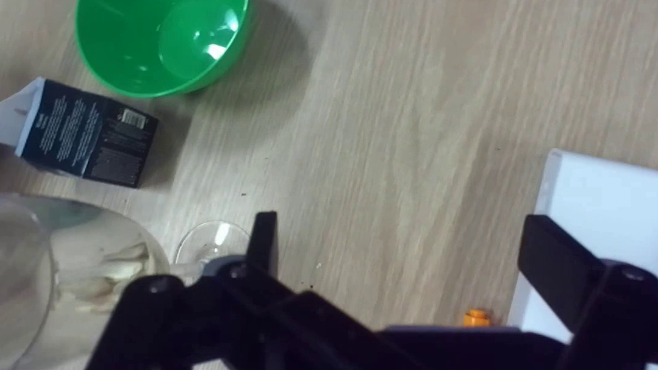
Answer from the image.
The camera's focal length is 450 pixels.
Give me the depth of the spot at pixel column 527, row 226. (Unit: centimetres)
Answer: 15.8 cm
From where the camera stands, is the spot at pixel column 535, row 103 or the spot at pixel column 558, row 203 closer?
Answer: The spot at pixel column 558, row 203
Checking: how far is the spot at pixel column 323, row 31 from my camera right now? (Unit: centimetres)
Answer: 37.4 cm
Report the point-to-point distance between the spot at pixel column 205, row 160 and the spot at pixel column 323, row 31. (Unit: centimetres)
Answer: 15.2 cm
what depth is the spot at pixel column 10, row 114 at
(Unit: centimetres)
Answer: 38.5 cm
